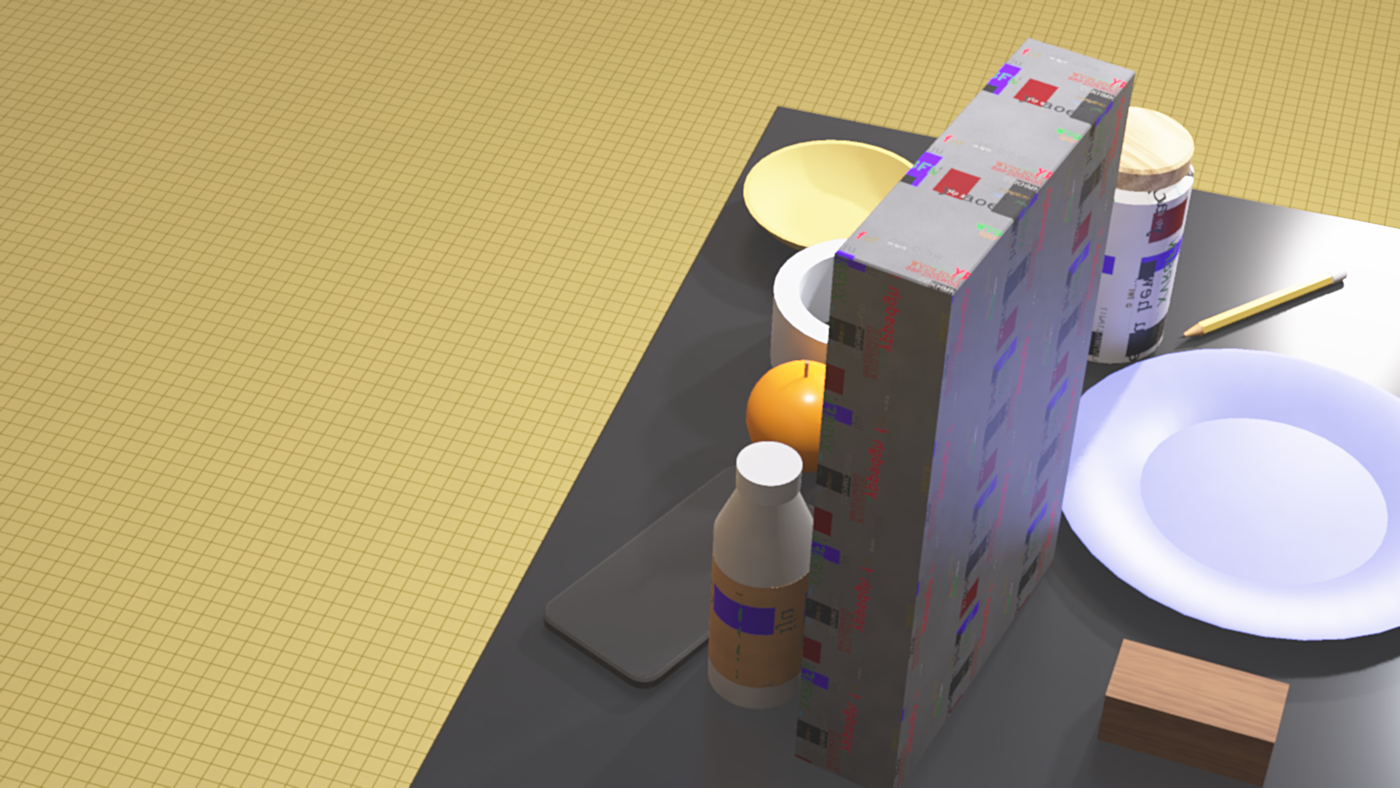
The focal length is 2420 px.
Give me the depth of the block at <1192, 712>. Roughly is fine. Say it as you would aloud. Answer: One hundred fifteen centimetres
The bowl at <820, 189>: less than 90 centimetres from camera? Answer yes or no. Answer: No
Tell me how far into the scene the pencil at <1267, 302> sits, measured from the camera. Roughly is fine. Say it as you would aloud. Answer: One hundred forty-three centimetres
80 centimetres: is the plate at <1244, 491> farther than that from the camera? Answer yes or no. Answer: Yes
